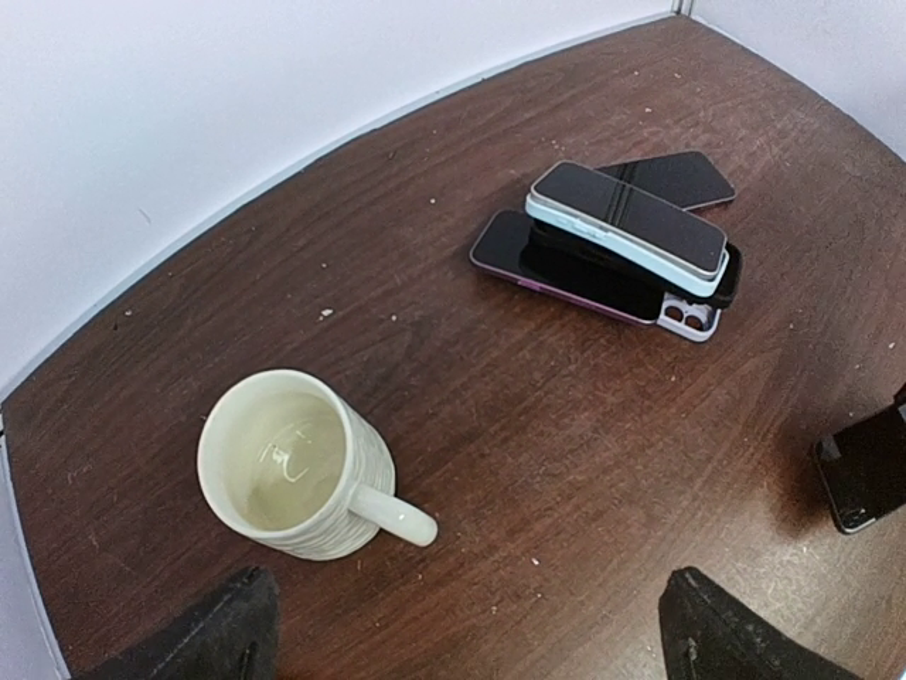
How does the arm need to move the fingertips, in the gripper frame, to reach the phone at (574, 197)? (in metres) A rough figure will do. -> My fingers reach the phone at (574, 197) once I move 0.07 m right, 0.06 m up and 0.28 m forward.
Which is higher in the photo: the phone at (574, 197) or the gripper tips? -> In the photo, the phone at (574, 197) appears higher than the gripper tips.
